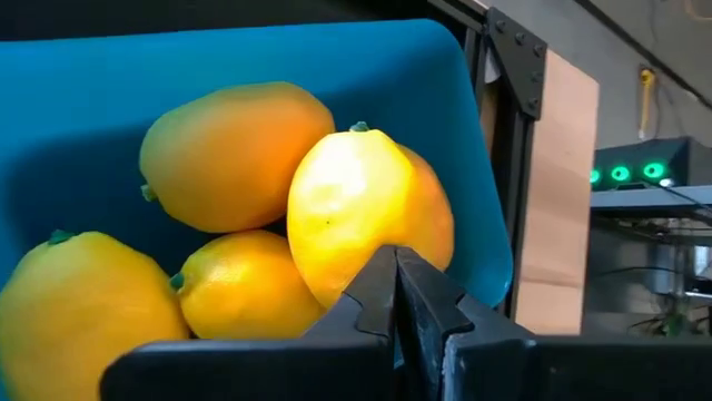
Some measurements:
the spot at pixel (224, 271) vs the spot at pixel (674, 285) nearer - The spot at pixel (224, 271).
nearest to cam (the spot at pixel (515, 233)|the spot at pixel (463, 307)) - The spot at pixel (463, 307).
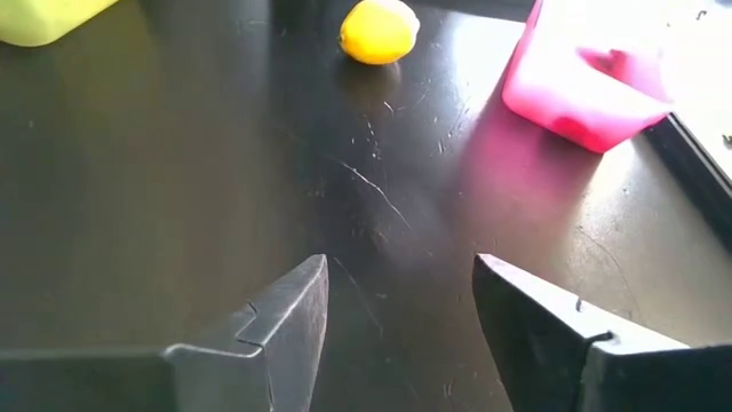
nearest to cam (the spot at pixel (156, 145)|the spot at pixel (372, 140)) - The spot at pixel (156, 145).
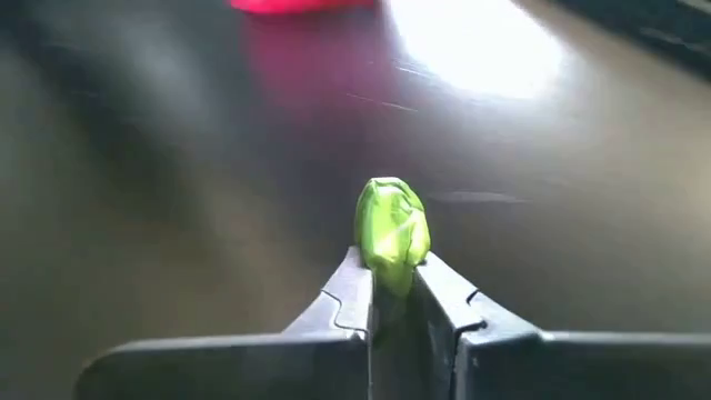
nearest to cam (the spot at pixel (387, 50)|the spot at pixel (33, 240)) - The spot at pixel (33, 240).
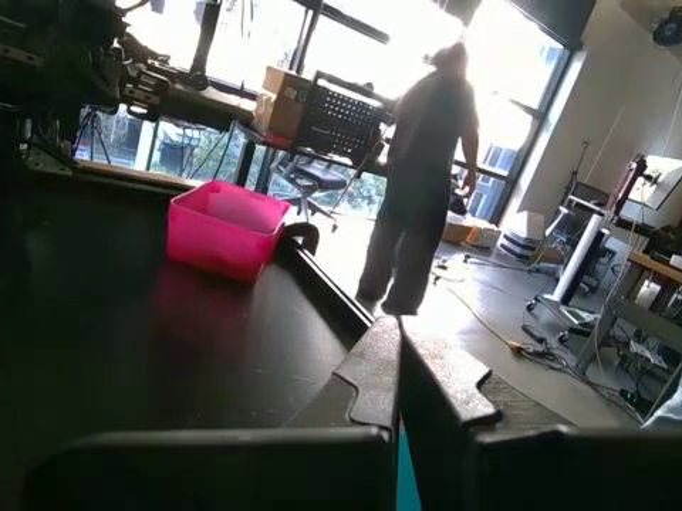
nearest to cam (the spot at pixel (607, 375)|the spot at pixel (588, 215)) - The spot at pixel (607, 375).
